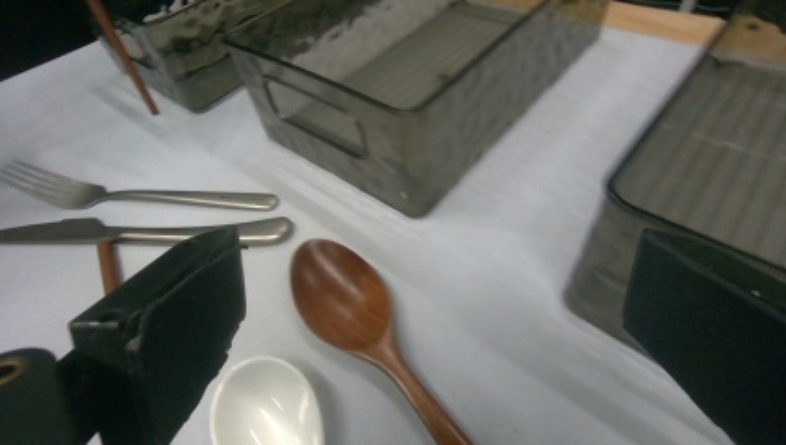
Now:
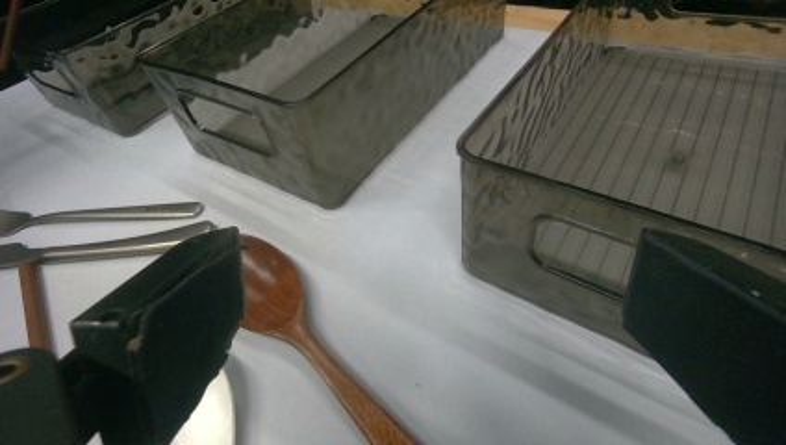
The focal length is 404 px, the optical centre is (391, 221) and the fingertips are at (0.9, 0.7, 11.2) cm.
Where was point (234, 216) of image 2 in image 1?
[311, 214]
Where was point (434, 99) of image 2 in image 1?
[525, 104]
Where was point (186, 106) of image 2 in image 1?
[269, 93]
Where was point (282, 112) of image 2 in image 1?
[388, 118]
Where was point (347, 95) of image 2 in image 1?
[453, 104]
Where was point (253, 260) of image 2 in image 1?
[338, 270]
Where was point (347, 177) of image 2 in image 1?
[436, 186]
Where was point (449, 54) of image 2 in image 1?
[548, 57]
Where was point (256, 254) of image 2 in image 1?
[342, 265]
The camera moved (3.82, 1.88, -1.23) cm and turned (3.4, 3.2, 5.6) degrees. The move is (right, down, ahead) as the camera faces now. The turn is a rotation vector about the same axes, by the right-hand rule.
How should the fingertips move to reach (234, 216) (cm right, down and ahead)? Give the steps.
Same point in image 1: (311, 214)
Lens distortion: small
Without the rotation = (311, 214) rotated by (-3.4, -3.2, -5.6) degrees = (288, 247)
Shift in x = 288 - 234 = 54 px
Pixels from centre = 288 - 391 = -103 px
Depth = (focal length * move right - pixels from centre * move ahead) / shift = (404 * 3.82 - (-103) * (-1.23)) / 54 = (1543.28 - 126.69) / 54 = 1416.59 / 54 = 26.2 cm
Right of the camera = (x - centre x) * depth / focal length = (234 - 391) * 26.2 / 404 = -10.2 cm
Down from the camera = (y - centre y) * depth / focal length = (216 - 221) * 26.2 / 404 = -0.3 cm
From the fingertips = (right, down, depth) - fingertips = (-10.2, -0.3, 26.2) - (0.9, 0.7, 11.2) = (-11.1, -1.0, 15.0) cm
Between the fingers? no
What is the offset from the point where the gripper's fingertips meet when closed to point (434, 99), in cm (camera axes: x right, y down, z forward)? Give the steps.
Same point in image 1: (525, 104)
Lens distortion: small
Without the rotation = (525, 104) rotated by (-3.4, -3.2, -5.6) degrees = (488, 120)
Shift in x = 488 - 434 = 54 px
Pixels from centre = 488 - 391 = 97 px
Depth = (focal length * move right - pixels from centre * move ahead) / shift = (404 * 3.82 - 97 * (-1.23)) / 54 = (1543.28 - (-119.31)) / 54 = 1662.59 / 54 = 30.8 cm
Right of the camera = (x - centre x) * depth / focal length = (434 - 391) * 30.8 / 404 = 3.3 cm
Down from the camera = (y - centre y) * depth / focal length = (99 - 221) * 30.8 / 404 = -9.3 cm
From the fingertips = (right, down, depth) - fingertips = (3.3, -9.3, 30.8) - (0.9, 0.7, 11.2) = (2.4, -10.0, 19.6) cm
Between the fingers? no
